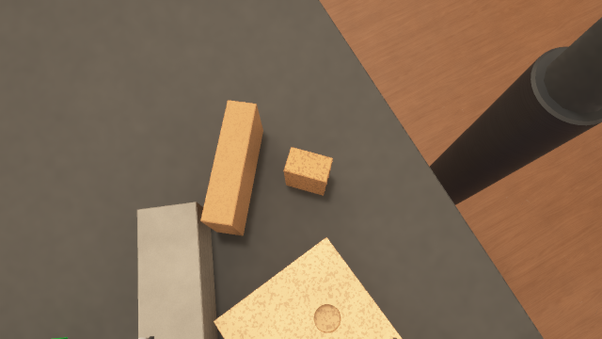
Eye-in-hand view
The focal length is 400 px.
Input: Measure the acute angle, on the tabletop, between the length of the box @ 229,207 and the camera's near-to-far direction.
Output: 10°.
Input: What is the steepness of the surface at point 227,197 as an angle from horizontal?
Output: 0°.
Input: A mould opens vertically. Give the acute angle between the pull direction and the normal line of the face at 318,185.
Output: 89°.
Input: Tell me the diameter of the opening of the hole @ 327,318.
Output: 2.3 cm.
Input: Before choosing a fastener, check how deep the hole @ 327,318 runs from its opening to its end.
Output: 1.1 cm.
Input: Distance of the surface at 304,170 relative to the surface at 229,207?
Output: 7.1 cm.
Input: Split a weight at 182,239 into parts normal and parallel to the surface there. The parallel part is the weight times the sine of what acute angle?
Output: 0°.
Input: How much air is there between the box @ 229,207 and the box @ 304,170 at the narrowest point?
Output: 3.2 cm.
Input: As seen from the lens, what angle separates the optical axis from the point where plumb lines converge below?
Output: 17°.
